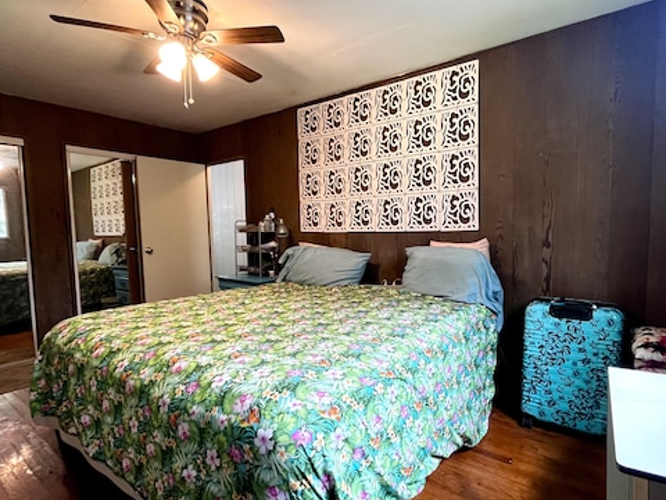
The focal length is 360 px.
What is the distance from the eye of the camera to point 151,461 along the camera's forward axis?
1312 millimetres

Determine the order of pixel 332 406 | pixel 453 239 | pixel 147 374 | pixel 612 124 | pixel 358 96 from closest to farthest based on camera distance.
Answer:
pixel 332 406, pixel 147 374, pixel 612 124, pixel 453 239, pixel 358 96

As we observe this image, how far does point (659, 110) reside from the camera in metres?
1.86

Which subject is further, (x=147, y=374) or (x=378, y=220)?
(x=378, y=220)

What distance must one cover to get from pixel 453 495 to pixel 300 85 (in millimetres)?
3143

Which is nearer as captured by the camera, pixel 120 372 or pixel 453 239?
pixel 120 372

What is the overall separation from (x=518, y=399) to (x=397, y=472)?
1.54 m

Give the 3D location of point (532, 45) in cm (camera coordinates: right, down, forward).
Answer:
(133, -135, 228)

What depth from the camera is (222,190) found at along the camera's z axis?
17.1 feet

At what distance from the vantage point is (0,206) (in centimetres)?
377

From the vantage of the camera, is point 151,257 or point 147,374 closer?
point 147,374

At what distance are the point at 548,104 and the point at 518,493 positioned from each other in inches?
87.9

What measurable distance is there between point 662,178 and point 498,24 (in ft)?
4.34

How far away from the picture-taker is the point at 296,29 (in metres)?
2.33

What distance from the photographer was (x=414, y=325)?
1701 millimetres

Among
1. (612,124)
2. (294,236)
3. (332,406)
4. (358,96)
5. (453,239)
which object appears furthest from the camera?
(294,236)

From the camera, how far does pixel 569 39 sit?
7.02ft

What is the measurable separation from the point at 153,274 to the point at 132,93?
6.50 feet

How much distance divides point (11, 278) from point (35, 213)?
2.40ft

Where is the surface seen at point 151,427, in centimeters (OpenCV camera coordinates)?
(-61, 61, 130)

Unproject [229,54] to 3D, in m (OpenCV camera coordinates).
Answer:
(-0.72, -1.40, 2.68)

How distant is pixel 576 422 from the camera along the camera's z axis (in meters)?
1.92

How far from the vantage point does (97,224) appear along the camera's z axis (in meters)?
5.41
